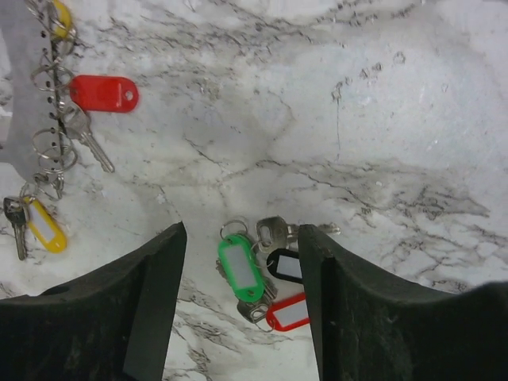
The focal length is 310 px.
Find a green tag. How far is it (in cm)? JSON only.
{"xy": [235, 253], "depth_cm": 20.7}
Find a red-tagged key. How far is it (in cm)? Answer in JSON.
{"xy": [96, 93], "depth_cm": 20.1}
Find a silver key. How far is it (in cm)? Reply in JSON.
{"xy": [76, 122], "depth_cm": 21.0}
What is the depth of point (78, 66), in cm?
20.1
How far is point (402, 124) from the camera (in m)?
0.173
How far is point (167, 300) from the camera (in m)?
0.114
